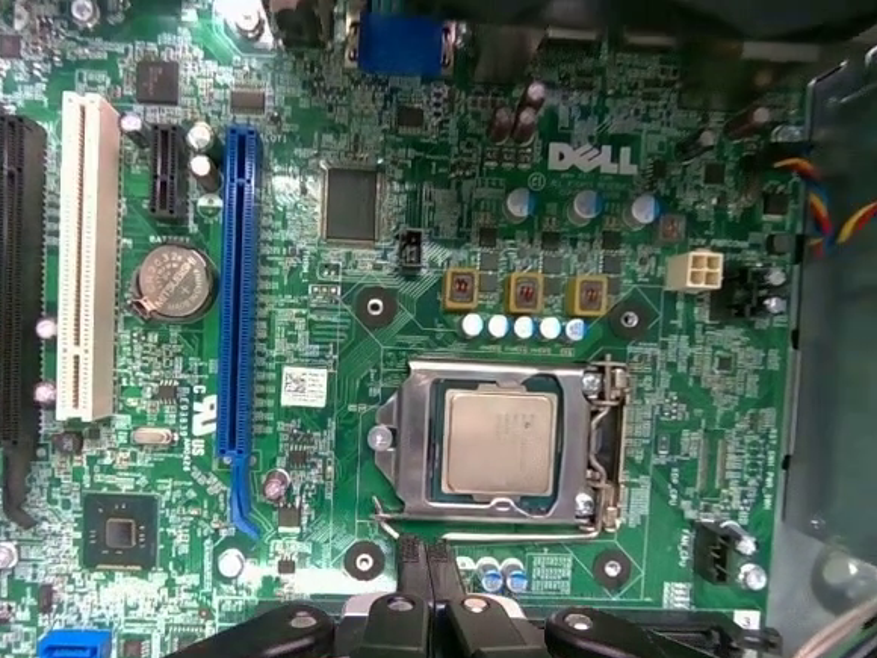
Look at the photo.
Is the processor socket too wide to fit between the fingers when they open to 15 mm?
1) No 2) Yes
2
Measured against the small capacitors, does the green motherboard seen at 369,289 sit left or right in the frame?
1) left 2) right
1
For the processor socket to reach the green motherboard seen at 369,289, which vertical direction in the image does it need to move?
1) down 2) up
2
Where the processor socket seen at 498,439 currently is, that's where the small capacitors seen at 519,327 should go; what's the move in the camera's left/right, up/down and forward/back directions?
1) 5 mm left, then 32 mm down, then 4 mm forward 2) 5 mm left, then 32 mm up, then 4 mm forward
1
